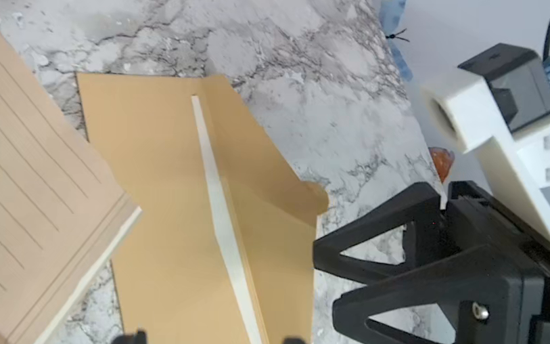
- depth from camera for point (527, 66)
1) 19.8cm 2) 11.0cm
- 1
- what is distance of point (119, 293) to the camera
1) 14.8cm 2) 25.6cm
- 2
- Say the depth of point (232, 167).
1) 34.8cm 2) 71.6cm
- 1
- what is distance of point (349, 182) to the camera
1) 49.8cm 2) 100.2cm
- 1
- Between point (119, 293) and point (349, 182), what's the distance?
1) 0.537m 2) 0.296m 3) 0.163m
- 2
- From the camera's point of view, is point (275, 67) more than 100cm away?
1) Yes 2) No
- 2
